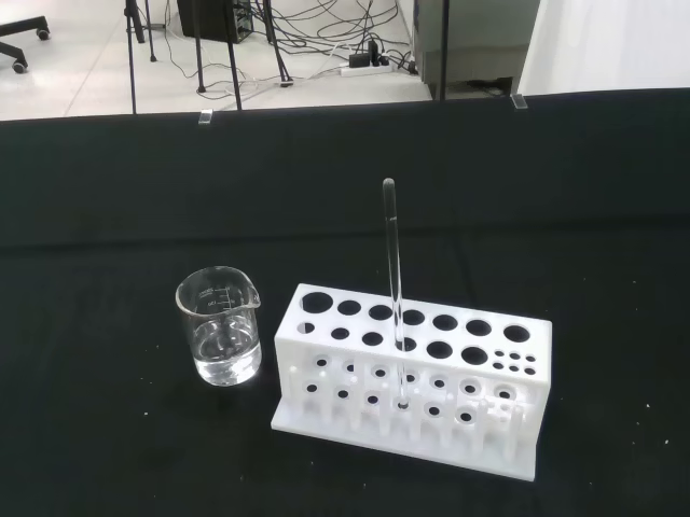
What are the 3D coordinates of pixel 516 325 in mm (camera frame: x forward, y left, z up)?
(563, -144, -57)

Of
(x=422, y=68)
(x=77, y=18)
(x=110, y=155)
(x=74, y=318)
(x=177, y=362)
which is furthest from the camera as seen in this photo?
(x=77, y=18)

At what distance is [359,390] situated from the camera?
1.861ft

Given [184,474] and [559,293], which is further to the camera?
[559,293]

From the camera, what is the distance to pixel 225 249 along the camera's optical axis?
2.592 ft

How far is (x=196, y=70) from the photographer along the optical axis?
2.92 meters

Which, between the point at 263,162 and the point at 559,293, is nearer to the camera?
the point at 559,293

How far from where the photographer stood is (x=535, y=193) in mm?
859

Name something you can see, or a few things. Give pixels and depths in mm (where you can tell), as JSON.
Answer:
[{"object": "clear glass rod", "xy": [392, 269]}, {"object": "small glass beaker", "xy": [220, 326]}, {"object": "white test tube rack", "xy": [413, 378], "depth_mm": 568}]

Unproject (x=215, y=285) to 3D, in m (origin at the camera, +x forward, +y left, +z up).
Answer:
(0.629, 0.127, -0.025)

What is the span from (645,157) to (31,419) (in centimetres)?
81.6

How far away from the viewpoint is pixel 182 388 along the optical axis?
2.075 ft

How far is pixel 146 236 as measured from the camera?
812 millimetres

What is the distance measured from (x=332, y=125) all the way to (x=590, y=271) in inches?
17.98

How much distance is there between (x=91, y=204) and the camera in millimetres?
867

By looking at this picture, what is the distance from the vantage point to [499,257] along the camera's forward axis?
76.4cm

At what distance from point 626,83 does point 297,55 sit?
1.95 m

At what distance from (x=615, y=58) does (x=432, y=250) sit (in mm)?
923
